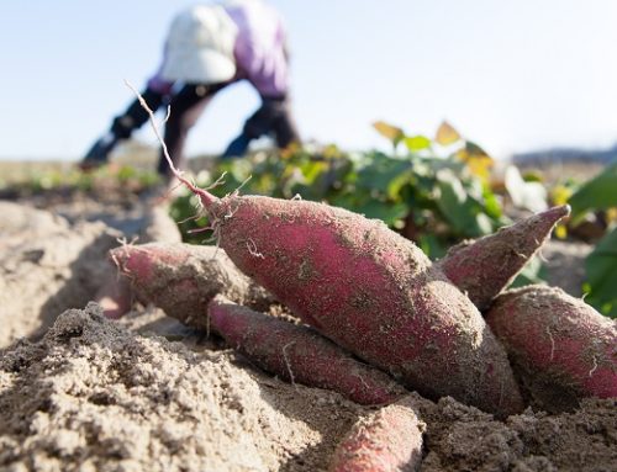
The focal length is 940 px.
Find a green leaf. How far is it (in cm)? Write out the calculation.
Position in the image: (454, 202)
Edges: (442, 169), (465, 232)
Span in the image = √((465 − 442)² + (232 − 169)²) = 67 px
True span ≈ 9.0 cm
Distance from the camera = focal length × true span / span in the image = 940 × 9.0 / 67 = 126.3 cm
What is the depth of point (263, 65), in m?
1.780
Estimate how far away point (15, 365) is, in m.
0.821
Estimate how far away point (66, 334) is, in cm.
83.6
